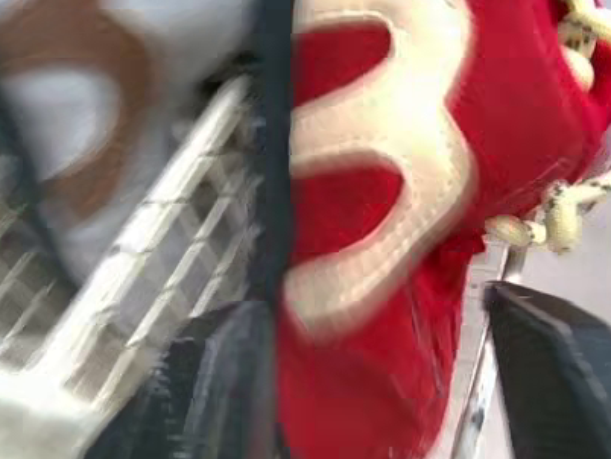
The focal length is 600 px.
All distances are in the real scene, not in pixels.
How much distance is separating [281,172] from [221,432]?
62mm

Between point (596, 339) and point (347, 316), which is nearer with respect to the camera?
point (596, 339)

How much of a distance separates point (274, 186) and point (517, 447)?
62 millimetres

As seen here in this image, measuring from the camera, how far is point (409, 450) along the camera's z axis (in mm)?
129

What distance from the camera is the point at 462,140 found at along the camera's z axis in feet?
0.329

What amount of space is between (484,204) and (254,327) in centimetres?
4.8

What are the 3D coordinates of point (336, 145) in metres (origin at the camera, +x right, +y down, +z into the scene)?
(0.006, -0.015, 0.108)

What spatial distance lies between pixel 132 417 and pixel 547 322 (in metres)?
0.052

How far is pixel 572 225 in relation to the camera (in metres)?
0.108

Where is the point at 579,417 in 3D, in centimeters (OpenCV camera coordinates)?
(3.0, 2.0, 6.3)

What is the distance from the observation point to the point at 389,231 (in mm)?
99

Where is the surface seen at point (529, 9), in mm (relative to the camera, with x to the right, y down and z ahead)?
(35, -34, 97)

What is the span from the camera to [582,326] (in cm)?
7.3

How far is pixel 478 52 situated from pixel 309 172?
0.116 feet

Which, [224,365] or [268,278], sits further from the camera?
[268,278]

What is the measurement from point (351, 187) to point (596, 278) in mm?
158

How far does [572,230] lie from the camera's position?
10.8 centimetres

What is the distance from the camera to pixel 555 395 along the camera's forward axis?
69 millimetres

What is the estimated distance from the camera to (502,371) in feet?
0.291

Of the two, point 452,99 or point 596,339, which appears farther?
point 452,99

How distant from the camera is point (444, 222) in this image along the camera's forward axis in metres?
0.102
